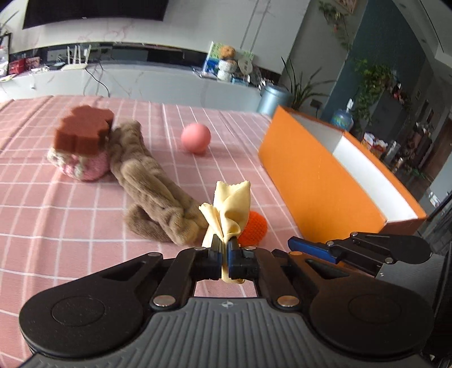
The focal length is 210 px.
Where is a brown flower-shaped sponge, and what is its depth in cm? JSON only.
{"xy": [84, 131], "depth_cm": 21.3}
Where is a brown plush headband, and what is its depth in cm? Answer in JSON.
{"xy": [152, 192], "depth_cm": 18.8}
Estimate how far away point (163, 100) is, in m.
1.378
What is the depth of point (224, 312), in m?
0.054
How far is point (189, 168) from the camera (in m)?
0.332
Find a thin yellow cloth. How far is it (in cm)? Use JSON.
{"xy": [230, 211], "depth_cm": 13.5}
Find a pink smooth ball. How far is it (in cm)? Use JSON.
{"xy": [195, 138], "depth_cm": 34.5}
